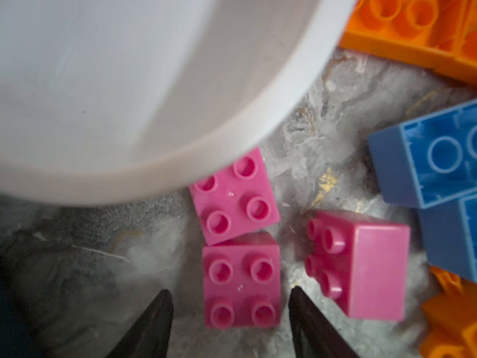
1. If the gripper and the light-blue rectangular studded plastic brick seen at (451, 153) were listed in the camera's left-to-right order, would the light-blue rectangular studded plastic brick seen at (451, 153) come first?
No.
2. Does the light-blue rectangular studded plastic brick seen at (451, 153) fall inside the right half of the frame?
Yes.
